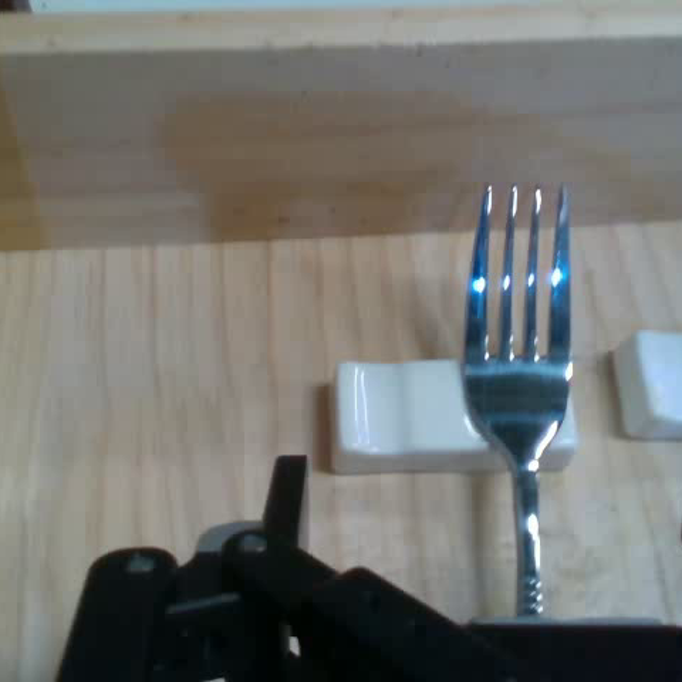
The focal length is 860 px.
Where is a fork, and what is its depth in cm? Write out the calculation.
Pixel: (516, 394)
Edge pixels: (466, 400), (566, 400)
Size in the image = 566 − 466 = 100 px
Real size ≈ 2.9 cm
Distance = focal length × real size ÷ size in the image = 860 × 2.9 ÷ 100 = 24.9 cm
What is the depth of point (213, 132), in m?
0.255
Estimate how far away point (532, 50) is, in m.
0.237
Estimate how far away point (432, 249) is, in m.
0.309
